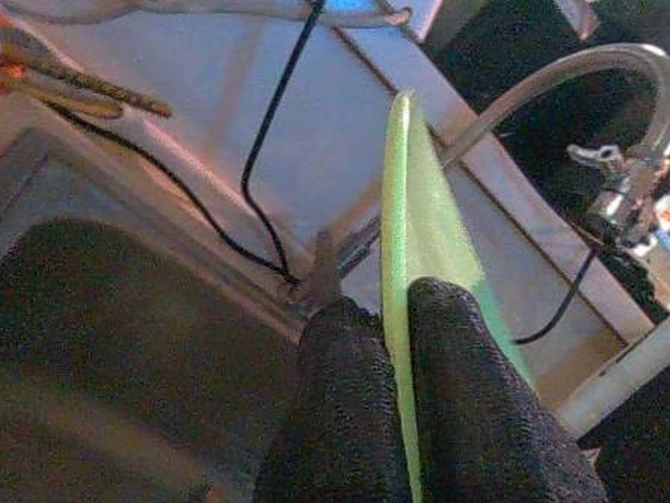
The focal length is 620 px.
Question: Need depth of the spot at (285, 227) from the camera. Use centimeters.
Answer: 54.4 cm

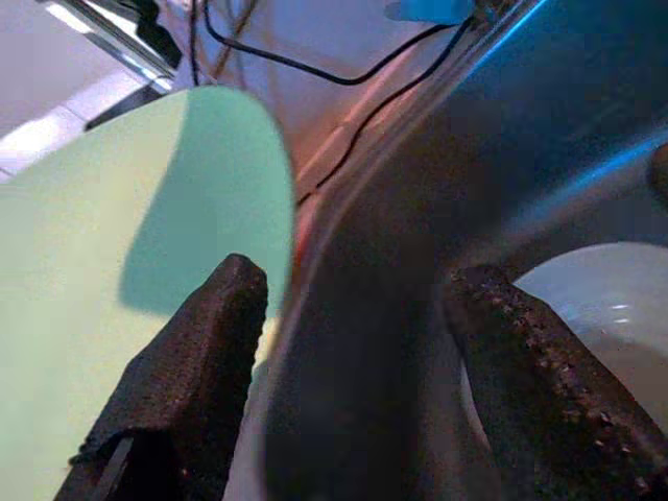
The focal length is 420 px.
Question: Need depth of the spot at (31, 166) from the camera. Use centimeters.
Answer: 23.4 cm

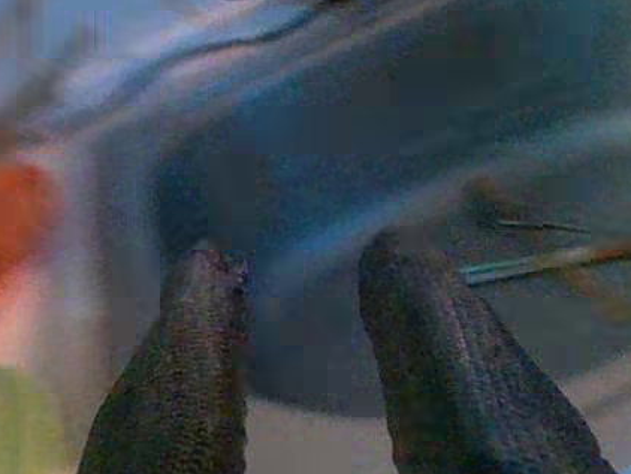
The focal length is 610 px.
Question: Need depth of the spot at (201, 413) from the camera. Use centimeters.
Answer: 6.4 cm

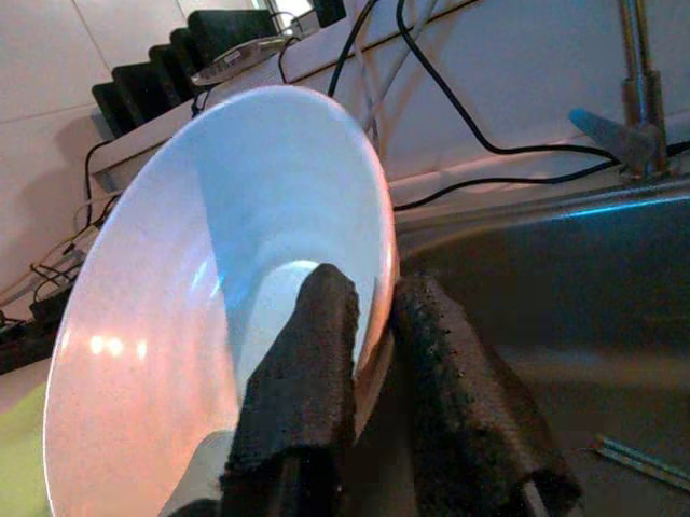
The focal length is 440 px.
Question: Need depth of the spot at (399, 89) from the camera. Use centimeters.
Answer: 45.7 cm

